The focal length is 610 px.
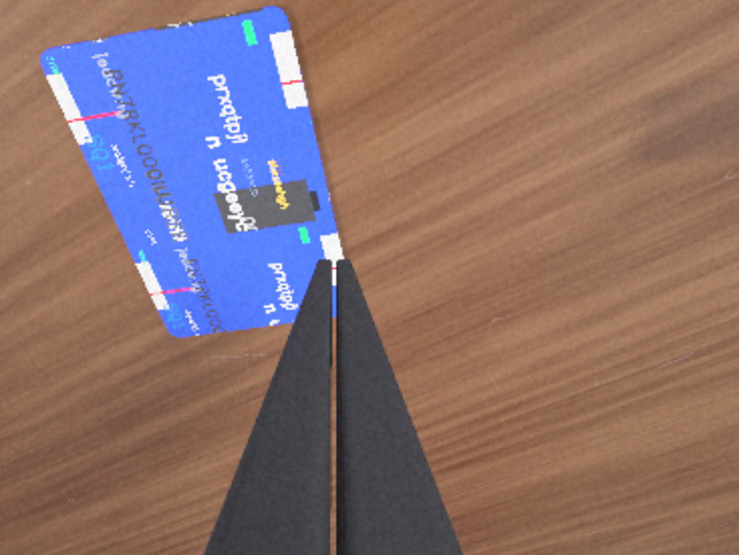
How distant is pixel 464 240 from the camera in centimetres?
15.9

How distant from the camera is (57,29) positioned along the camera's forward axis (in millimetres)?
120

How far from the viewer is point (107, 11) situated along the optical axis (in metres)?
0.118

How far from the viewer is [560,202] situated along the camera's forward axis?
0.152m

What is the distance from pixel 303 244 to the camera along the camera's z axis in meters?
0.157

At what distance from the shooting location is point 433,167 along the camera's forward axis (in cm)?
14.5

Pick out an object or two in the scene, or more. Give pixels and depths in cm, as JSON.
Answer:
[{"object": "card", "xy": [206, 163], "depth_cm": 14.1}]
